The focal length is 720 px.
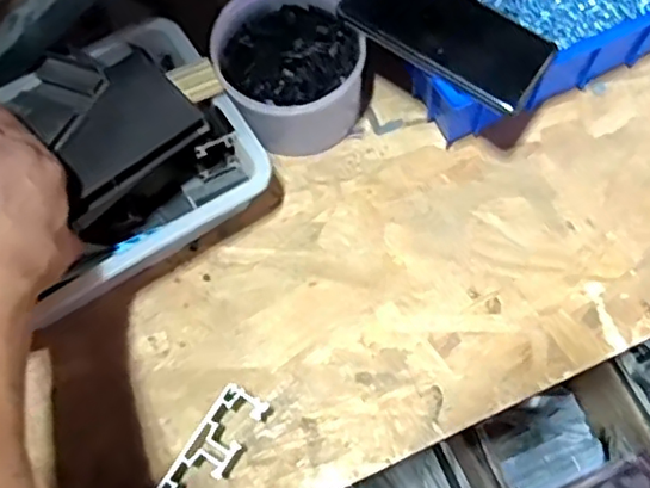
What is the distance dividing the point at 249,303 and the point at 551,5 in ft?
1.158

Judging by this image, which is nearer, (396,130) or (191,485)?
(191,485)

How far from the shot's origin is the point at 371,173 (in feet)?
1.994

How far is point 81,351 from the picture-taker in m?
0.573

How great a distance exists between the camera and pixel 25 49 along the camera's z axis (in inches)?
21.18

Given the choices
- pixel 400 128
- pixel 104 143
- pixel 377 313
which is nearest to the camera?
pixel 104 143

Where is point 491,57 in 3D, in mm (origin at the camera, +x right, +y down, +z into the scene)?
(126, -140, 522)

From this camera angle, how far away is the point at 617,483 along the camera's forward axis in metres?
1.346

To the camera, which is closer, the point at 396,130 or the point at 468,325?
the point at 468,325

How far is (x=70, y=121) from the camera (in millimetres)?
523

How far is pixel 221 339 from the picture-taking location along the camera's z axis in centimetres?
57.0

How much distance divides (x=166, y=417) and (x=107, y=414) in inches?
1.67

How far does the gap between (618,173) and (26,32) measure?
47.4 cm

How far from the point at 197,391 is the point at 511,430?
678 millimetres

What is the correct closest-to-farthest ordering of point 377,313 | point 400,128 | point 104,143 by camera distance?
point 104,143 < point 377,313 < point 400,128

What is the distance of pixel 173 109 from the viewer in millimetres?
528

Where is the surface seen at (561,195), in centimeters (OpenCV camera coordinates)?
(20.3, -4.2, 59.3)

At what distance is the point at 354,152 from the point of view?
614mm

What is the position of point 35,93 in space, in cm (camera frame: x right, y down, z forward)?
(-20.4, -10.8, 53.3)

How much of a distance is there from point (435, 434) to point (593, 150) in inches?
10.90

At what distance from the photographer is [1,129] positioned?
48.1cm

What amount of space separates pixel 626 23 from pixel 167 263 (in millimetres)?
422

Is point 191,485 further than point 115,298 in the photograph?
No
